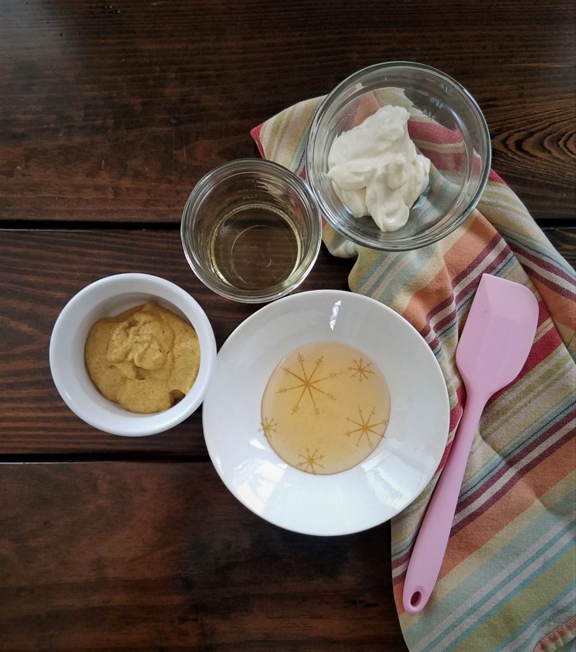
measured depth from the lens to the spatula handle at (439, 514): 17.6 inches.
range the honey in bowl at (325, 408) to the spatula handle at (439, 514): 3.6 inches.
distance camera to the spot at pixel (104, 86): 18.2 inches.
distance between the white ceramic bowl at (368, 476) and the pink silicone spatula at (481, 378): 3.5 inches.
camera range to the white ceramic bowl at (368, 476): 17.7 inches.
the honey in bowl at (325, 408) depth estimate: 18.0 inches.
